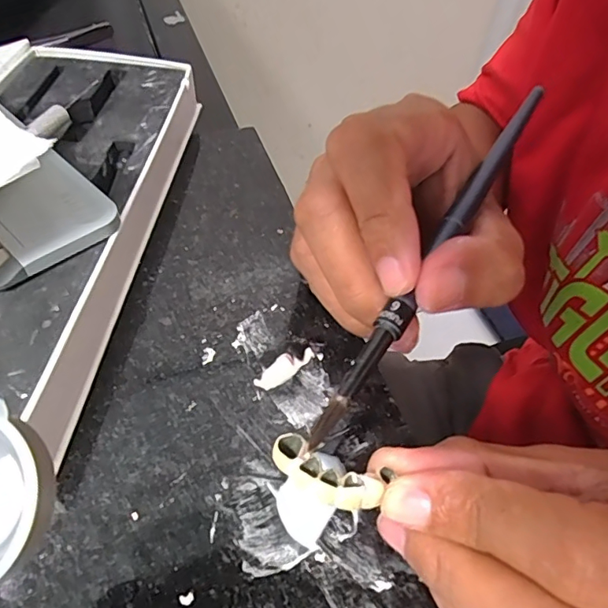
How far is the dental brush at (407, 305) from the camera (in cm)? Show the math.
Edges: (543, 87), (301, 457)
Real size across the line of sight ≈ 14.1 cm
Size in the image = √((543 - 301)² + (457 - 87)²) = 442 px
Focal length ≈ 500 px
Distance = focal length × real size / size in the image = 500 × 14.1 / 442 = 16.0 cm
